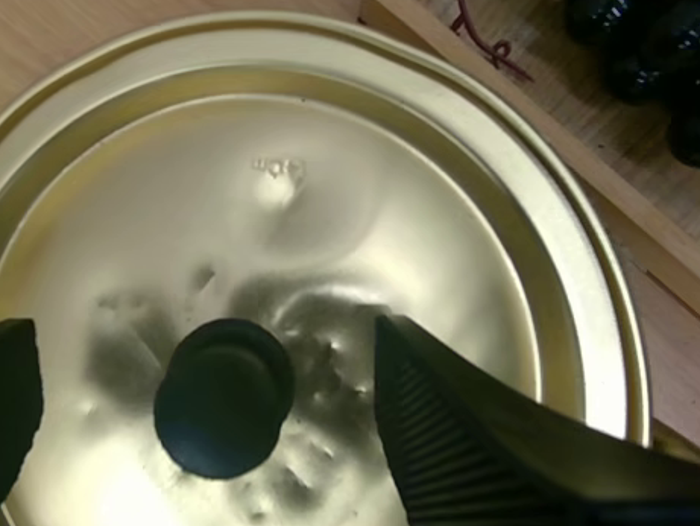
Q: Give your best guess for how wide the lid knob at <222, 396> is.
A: 2.4 centimeters.
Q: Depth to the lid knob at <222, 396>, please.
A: 10.8 centimeters.
